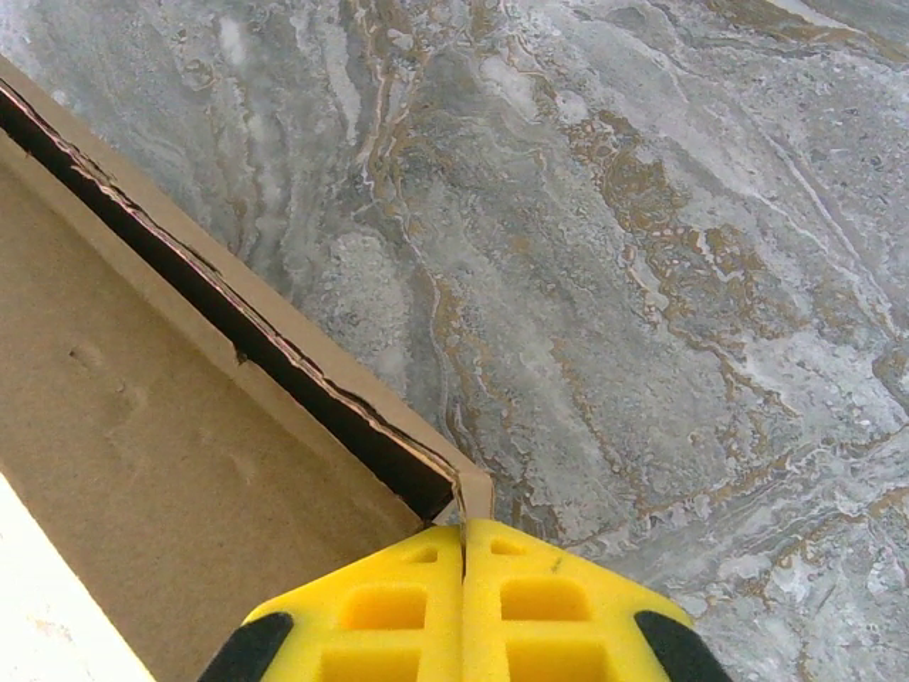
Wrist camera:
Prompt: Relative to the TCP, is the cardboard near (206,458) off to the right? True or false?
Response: False

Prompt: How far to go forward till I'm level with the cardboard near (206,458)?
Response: Something like 3.0 centimeters.

